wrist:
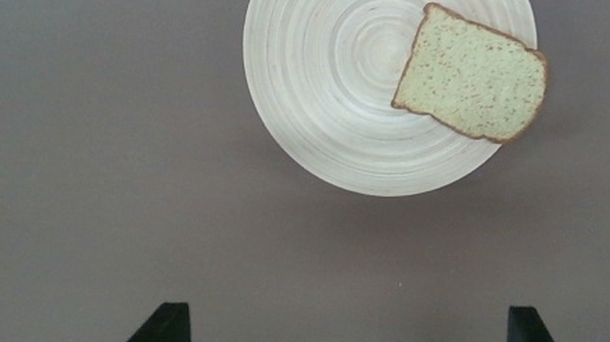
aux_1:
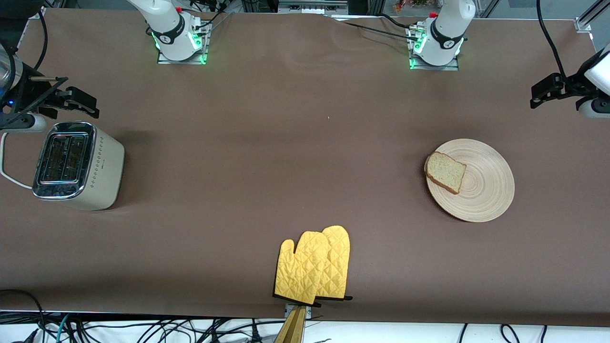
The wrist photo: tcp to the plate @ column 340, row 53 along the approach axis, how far Close to 421 mm.
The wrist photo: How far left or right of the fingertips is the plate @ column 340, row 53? 39 mm to the left to line up with the plate @ column 340, row 53.
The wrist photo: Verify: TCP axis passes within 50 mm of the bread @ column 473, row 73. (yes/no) No
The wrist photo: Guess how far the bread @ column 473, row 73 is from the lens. Roughly 535 mm.
